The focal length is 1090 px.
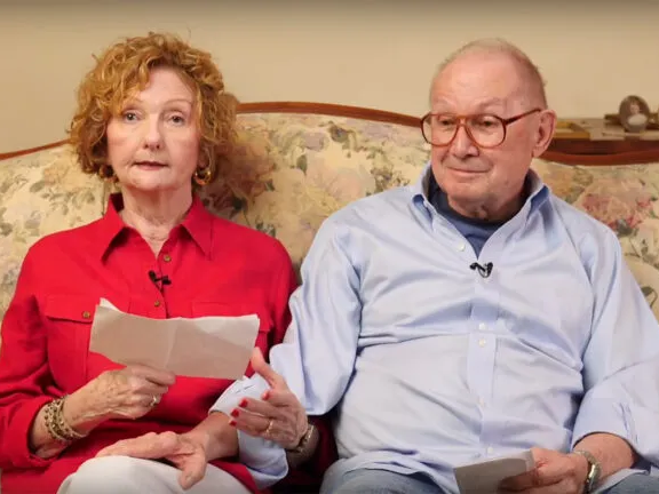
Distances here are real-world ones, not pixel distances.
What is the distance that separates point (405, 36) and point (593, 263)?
2.32 meters

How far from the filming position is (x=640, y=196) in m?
2.22

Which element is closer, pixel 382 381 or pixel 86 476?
pixel 86 476

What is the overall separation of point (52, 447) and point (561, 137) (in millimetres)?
2111

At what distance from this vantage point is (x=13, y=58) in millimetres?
4322

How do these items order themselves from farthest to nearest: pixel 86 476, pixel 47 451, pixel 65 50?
pixel 65 50
pixel 47 451
pixel 86 476

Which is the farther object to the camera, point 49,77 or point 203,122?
point 49,77

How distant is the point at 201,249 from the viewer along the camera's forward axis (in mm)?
1941

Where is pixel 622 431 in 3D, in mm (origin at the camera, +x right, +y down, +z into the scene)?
(480, 302, 1800)

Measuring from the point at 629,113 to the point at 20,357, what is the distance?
2.44m

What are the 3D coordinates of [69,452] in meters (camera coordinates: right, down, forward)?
(-0.43, 0.34, 1.81)

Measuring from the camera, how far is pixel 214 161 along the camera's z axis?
2039 mm

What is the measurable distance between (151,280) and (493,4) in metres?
2.58

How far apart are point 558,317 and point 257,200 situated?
64 cm

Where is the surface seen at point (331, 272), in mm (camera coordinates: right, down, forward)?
(3, 46, 1929)

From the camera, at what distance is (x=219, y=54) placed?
4.18 metres

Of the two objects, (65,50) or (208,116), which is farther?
(65,50)

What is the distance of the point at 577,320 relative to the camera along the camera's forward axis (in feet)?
6.26

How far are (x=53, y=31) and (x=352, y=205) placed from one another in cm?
262

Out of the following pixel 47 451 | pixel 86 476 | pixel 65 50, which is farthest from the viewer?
pixel 65 50

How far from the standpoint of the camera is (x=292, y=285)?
6.59 feet

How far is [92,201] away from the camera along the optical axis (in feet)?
7.06

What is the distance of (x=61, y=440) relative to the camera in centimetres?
176
